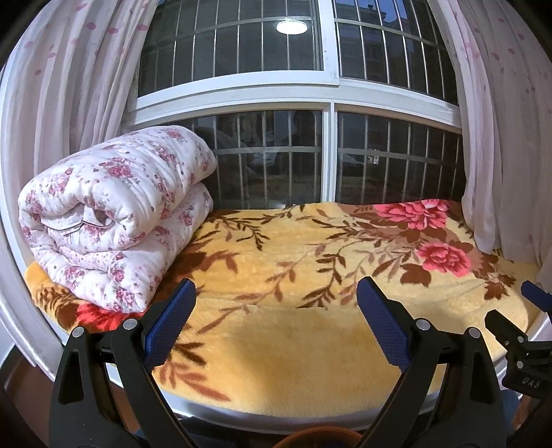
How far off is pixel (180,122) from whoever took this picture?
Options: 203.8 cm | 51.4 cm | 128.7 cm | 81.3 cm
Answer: 81.3 cm
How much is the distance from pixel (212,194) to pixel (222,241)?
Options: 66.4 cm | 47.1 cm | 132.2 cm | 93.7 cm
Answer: 47.1 cm
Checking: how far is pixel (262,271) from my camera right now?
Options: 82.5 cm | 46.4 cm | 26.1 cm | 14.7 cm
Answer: 46.4 cm
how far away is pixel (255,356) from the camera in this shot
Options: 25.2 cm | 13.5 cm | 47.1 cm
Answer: 25.2 cm
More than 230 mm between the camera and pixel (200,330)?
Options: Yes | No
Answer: Yes
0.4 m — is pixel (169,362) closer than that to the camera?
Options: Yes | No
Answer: Yes
